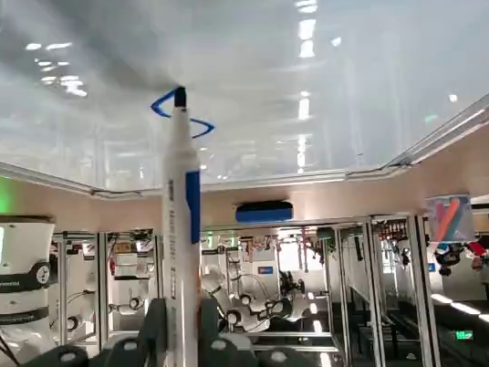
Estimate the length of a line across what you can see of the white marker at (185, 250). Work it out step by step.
True size ~ 1.3 cm
Endpoints: (164, 250), (199, 251)
Size in pixels = sqrt((199 - 164)**2 + (251 - 250)**2) = 35 px
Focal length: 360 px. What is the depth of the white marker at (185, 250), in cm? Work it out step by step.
Depth = focal length * true size / size in pixels = 360 * 1.3 / 35 = 13.4 cm
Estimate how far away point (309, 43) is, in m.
0.104
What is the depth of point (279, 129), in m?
0.188
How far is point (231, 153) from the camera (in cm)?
23.7
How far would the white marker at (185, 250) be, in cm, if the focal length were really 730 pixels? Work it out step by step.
Depth = focal length * true size / size in pixels = 730 * 1.3 / 35 = 27.1 cm
